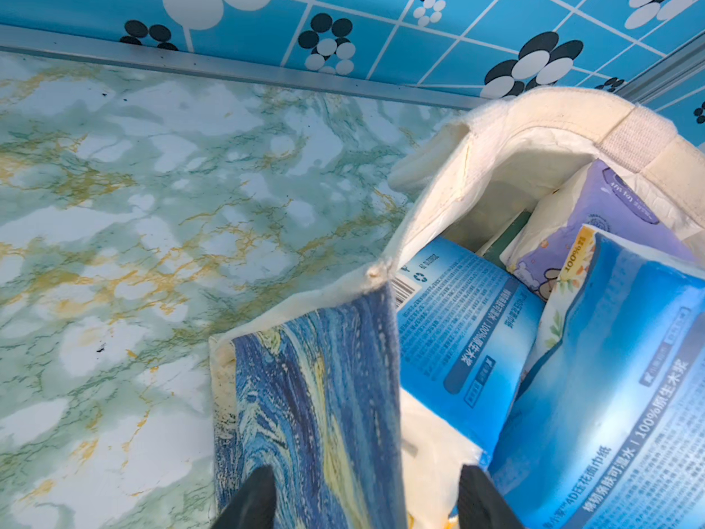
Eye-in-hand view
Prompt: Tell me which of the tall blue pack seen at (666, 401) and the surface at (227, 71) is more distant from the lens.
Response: the surface at (227, 71)

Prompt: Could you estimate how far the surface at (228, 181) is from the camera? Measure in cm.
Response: about 39.0cm

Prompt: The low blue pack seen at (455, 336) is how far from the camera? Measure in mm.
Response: about 184mm

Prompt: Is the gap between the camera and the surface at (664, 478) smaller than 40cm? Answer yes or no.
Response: yes

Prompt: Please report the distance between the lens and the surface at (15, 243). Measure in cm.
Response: about 30.5cm

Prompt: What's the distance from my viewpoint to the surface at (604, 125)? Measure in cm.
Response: about 22.6cm

